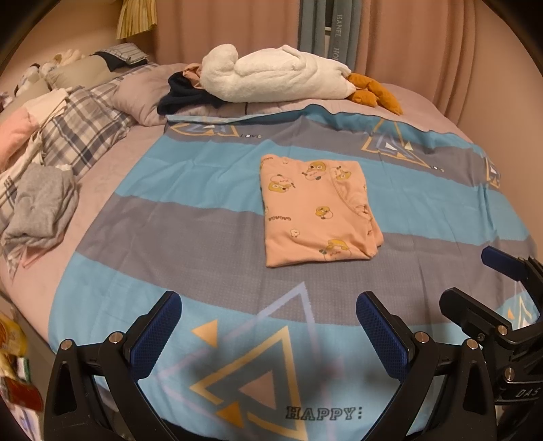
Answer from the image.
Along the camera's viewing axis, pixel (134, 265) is 10.8 inches out.
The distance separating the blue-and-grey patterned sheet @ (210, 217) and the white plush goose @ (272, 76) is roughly 18.2 inches.
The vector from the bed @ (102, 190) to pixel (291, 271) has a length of 19.9 inches.
